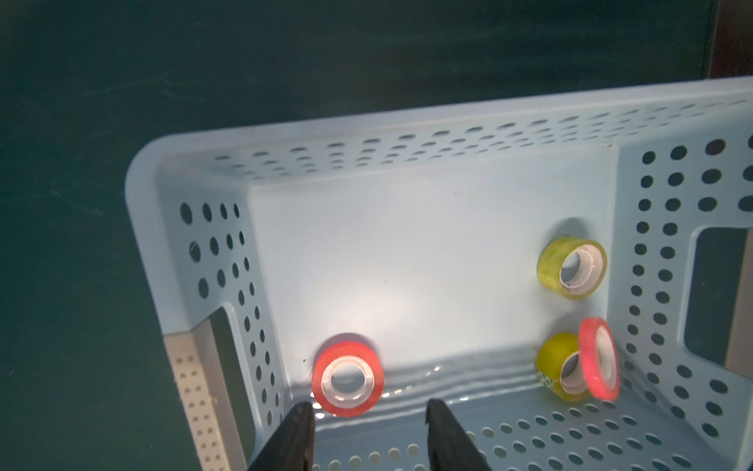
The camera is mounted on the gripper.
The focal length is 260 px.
Find the distance between the red tape roll @ (351, 354) and the camera. Answer in cm.
19.3 centimeters
Is the red tape roll @ (351, 354) more than 3 centimeters in width? Return a boolean.
True
